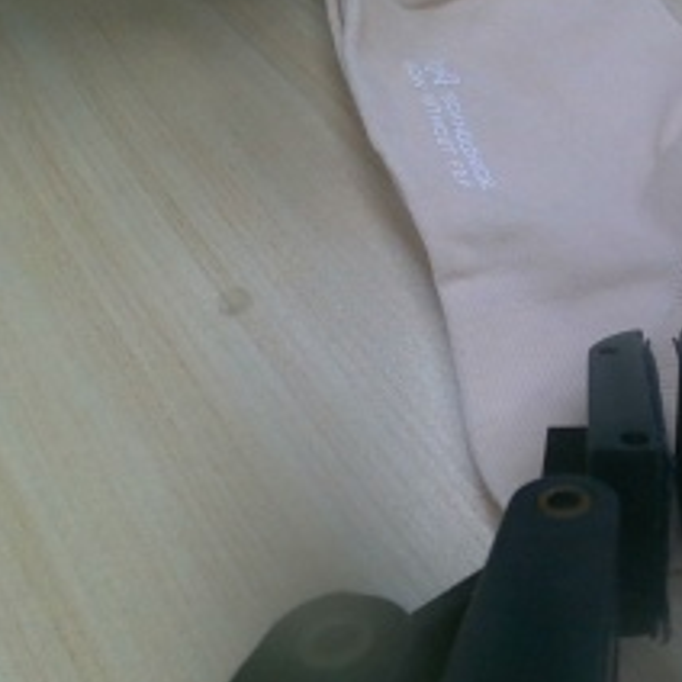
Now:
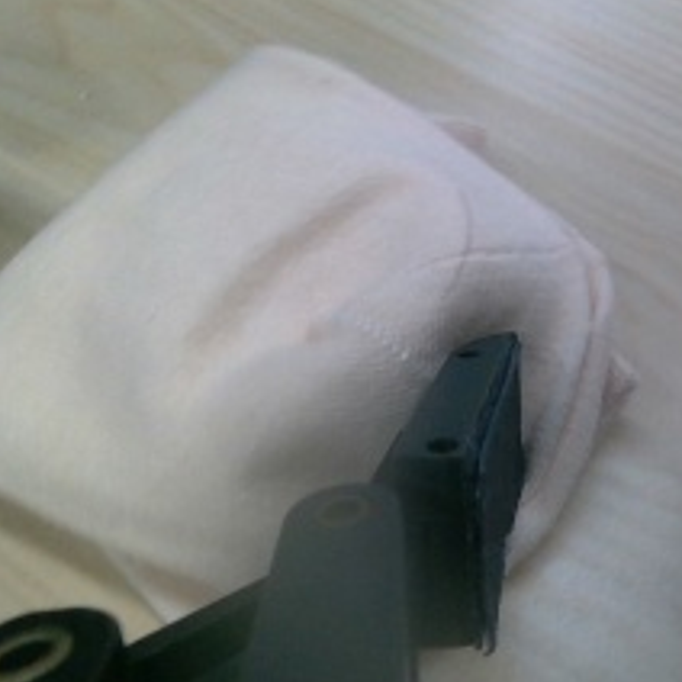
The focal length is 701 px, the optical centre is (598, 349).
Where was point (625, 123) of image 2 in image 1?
out of view
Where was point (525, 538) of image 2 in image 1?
out of view
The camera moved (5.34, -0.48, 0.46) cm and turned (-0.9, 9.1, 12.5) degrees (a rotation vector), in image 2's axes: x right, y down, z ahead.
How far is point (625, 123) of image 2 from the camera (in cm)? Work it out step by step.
Match in image 1: out of view, so can't triangulate
Estimated depth ≈ 16.6 cm
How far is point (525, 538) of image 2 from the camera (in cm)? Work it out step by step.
Match in image 1: out of view, so can't triangulate
Estimated depth ≈ 10.9 cm
